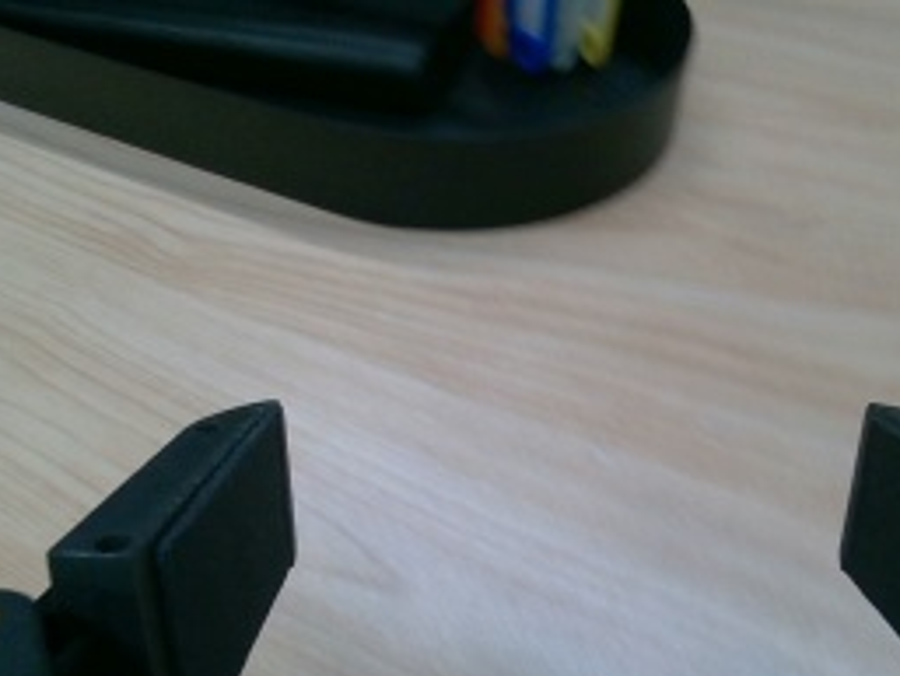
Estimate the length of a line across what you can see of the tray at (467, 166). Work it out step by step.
True span ≈ 20.7 cm
Edge pixels: (40, 113), (674, 113)
Span in the image = 674 − 40 = 634 px
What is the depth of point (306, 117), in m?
0.202
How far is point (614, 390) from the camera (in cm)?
18.1
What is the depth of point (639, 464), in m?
0.168
